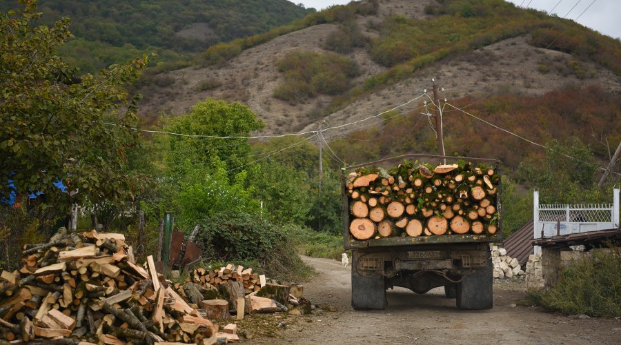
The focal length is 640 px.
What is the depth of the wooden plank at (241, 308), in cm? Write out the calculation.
Endpoints: (241, 297), (240, 320)
True size ≈ 36.7 cm
Apparent size = √((241 − 240)² + (320 − 297)²) = 23 px
Distance from the camera = focal length × true size ÷ apparent size = 640 × 36.7 ÷ 23 = 1021.2 cm
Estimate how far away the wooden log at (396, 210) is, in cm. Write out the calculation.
Endpoints: (386, 209), (404, 209)
True size ≈ 32.8 cm
Apparent size = 404 − 386 = 18 px
Distance from the camera = focal length × true size ÷ apparent size = 640 × 32.8 ÷ 18 = 1166.2 cm
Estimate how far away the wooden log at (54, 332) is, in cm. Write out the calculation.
Endpoints: (34, 331), (70, 334)
True size ≈ 38.7 cm
Apparent size = √((70 − 34)² + (334 − 331)²) = 36 px
Distance from the camera = focal length × true size ÷ apparent size = 640 × 38.7 ÷ 36 = 688.0 cm
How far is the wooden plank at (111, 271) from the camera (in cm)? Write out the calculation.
Endpoints: (99, 266), (119, 272)
True size ≈ 26.0 cm
Apparent size = √((119 − 99)² + (272 − 266)²) = 21 px
Distance from the camera = focal length × true size ÷ apparent size = 640 × 26.0 ÷ 21 = 792.4 cm
